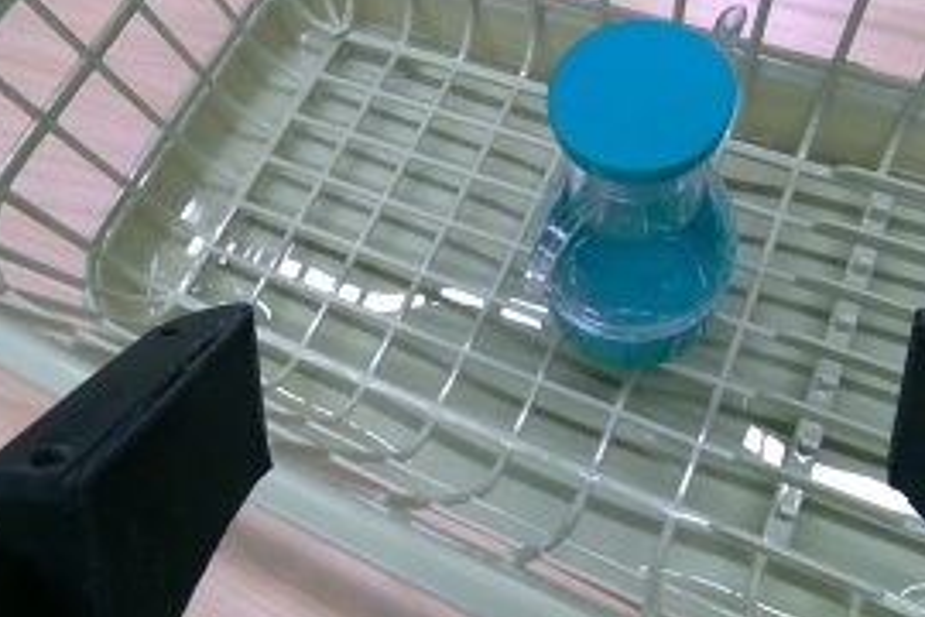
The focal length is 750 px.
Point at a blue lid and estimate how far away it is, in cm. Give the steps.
Position in the image: (642, 87)
Opposite edges: (549, 101), (734, 101)
Apparent size = 734 − 549 = 185 px
Real size ≈ 4.1 cm
Distance from the camera = focal length × real size ÷ apparent size = 750 × 4.1 ÷ 185 = 16.6 cm
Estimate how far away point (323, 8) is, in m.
0.345
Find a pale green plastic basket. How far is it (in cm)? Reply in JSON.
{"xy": [186, 107], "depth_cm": 30.3}
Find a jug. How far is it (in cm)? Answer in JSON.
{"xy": [632, 262], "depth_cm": 20.7}
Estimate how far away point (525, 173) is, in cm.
30.8
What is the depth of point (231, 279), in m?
0.307
